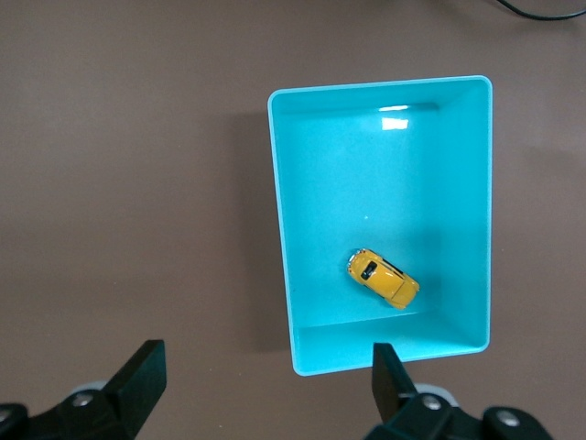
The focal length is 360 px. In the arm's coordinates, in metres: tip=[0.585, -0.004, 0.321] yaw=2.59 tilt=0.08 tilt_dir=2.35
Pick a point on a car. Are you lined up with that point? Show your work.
Car: pixel (384, 279)
Spot straight below the gripper: (267, 233)
Gap right in the image: about 0.156 m
Gap up in the image: about -0.060 m
Image right, in the arm's axes = (cos(yaw), sin(yaw)) = (cos(2.59), sin(2.59)) = (-0.852, 0.524)
Image up, in the arm's axes = (-sin(yaw), cos(yaw)) = (-0.524, -0.852)
Move = gap right * image right + gap up * image up = 0.156 * (-0.852, 0.524) + (-0.060) * (-0.524, -0.852) = (-0.101, 0.133) m
Goal = tip + move = (0.585, -0.004) + (-0.101, 0.133) = (0.484, 0.129) m
Length of the move = sqrt((-0.101)^2 + 0.133^2) = 0.167 m
Lined up (within 0.02 m)? 0.167 >= 0.02, so no
